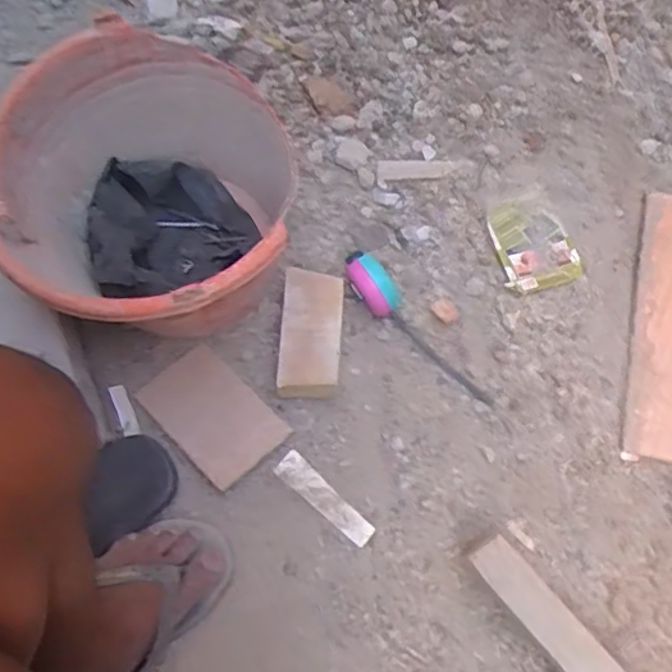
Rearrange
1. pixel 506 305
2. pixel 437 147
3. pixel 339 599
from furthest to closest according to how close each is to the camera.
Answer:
pixel 437 147 > pixel 506 305 > pixel 339 599

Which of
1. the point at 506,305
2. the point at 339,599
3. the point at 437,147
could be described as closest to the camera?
the point at 339,599

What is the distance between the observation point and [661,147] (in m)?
0.85

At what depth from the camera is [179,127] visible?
76.6 cm

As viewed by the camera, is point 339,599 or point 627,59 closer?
point 339,599

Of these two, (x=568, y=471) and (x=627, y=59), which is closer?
(x=568, y=471)

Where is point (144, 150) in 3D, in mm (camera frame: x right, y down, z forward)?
(-199, -192, 774)

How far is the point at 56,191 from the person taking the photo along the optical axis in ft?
2.44

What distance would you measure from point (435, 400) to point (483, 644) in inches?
9.39

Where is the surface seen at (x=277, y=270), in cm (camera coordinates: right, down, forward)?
(-6.4, -7.0, 80.6)

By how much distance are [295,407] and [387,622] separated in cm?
22.2

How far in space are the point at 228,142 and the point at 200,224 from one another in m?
0.09

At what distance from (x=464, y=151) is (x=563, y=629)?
51.9cm

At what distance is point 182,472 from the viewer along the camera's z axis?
71.8 cm

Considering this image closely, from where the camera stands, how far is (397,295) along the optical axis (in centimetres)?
77.7

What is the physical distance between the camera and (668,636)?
692 millimetres

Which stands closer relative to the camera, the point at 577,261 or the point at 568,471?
the point at 568,471

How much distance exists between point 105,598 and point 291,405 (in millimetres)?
246

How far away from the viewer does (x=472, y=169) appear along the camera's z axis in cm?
84.8

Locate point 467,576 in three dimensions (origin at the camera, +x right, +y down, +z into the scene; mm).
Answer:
(124, 227, 694)

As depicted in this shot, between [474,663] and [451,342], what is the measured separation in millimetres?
314

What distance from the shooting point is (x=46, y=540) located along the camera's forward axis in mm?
325

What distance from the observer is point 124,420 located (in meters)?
0.74
